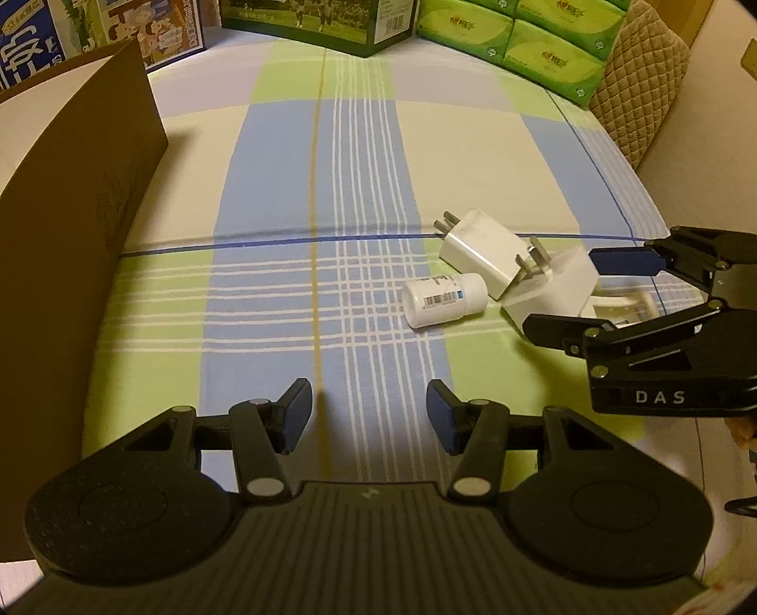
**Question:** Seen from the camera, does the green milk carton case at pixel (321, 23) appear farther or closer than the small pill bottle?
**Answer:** farther

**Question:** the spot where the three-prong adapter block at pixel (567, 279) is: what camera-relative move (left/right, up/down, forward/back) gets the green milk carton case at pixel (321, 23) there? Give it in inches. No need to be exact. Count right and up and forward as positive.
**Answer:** [7, -13, -6]

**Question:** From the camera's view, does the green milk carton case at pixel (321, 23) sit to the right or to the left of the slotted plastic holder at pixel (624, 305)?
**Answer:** left

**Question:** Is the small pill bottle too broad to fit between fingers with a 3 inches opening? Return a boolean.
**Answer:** false

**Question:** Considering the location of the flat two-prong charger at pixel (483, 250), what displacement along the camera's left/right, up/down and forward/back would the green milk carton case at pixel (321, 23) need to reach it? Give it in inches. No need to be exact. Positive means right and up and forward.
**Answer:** [5, -12, -5]

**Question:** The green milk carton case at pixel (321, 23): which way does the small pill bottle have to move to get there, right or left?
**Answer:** left

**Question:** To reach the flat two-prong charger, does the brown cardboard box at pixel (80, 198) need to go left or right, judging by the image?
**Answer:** right

